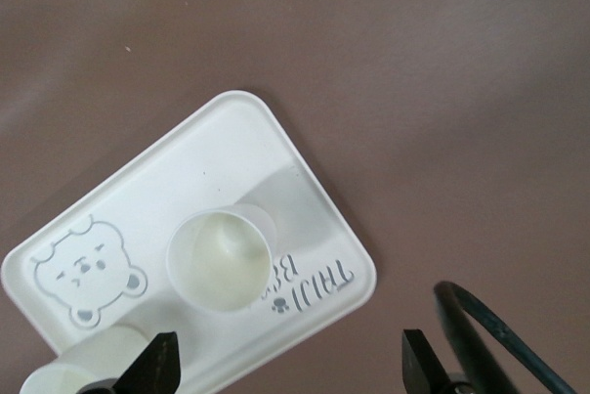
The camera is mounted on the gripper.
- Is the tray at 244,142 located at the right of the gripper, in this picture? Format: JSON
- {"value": false}
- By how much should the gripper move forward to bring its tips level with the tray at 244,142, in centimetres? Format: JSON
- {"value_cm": 17.8}
